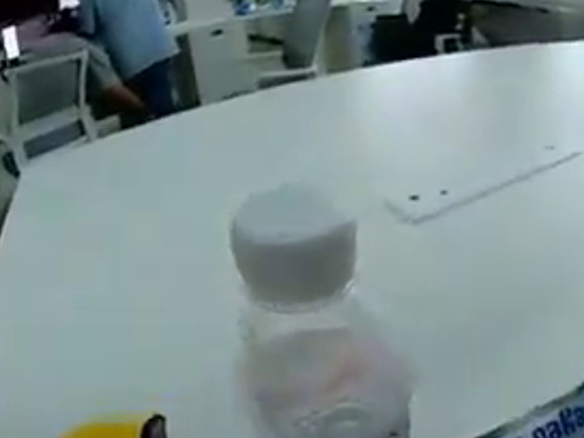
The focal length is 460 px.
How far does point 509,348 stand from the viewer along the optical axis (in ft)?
0.900

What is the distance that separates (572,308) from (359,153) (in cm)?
35.4

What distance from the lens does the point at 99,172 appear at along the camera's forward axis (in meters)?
0.676

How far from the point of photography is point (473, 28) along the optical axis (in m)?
2.599

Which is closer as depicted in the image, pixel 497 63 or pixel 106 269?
pixel 106 269

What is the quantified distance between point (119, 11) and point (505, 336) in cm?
242.5

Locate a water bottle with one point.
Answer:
(316, 374)

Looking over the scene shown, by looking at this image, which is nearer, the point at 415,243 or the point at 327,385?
the point at 327,385

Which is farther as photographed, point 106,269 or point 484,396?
point 106,269

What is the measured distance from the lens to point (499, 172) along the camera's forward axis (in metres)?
0.493

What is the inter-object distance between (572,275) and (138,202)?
49.2 cm

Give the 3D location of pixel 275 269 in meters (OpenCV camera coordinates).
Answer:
(-0.004, 0.012, 0.107)

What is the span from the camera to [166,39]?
7.692 feet

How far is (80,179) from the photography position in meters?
0.670

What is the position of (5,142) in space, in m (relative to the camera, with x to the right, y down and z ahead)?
(-1.456, -0.373, 1.929)

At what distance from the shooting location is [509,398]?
0.240m

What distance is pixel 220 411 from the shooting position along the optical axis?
273mm

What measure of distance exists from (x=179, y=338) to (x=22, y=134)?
6.837 feet
